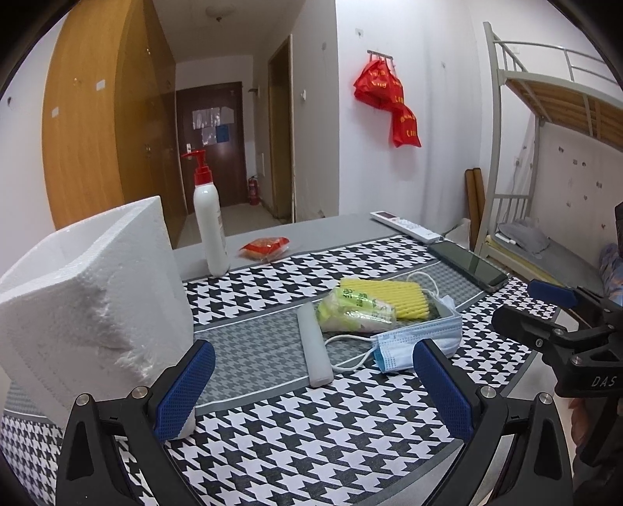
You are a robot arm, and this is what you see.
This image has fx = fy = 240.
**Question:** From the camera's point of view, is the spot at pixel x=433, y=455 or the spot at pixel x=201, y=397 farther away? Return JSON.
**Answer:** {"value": "spot at pixel x=201, y=397"}

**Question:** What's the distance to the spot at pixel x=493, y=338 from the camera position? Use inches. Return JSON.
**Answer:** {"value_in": 9.0}

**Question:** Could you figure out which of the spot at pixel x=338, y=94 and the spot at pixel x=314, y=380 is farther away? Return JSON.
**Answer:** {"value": "spot at pixel x=338, y=94"}

